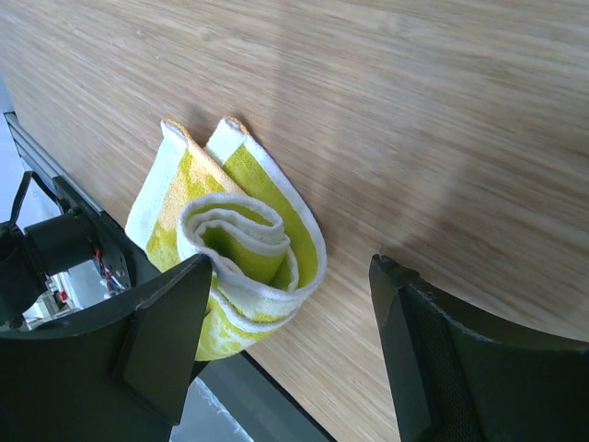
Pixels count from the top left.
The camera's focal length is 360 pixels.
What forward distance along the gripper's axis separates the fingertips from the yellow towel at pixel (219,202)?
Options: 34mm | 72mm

34mm

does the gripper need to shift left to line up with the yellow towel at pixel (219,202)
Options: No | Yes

Yes

